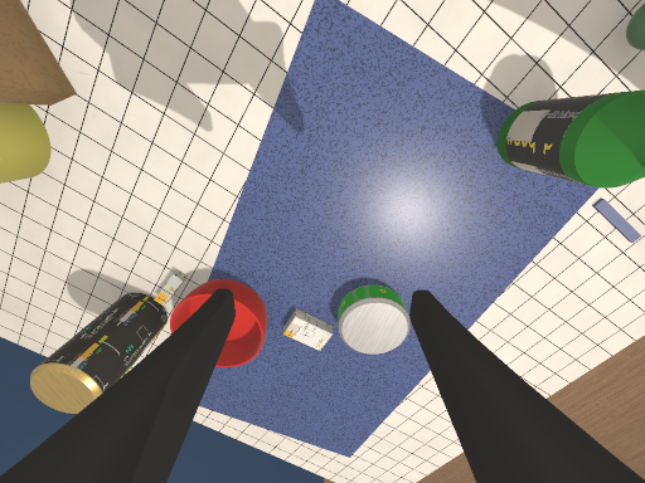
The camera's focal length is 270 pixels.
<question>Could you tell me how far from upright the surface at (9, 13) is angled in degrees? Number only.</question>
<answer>0</answer>
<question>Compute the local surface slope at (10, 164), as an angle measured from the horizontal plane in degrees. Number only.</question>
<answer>90</answer>
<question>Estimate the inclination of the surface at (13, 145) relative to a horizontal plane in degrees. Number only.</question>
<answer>90</answer>
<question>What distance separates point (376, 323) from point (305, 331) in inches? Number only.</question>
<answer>3.6</answer>
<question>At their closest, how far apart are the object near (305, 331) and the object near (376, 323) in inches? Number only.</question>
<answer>0.5</answer>
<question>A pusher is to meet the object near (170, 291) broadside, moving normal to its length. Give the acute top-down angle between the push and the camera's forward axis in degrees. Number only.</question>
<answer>50</answer>
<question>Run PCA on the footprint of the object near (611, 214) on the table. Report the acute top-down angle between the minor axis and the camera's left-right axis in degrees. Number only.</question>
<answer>58</answer>
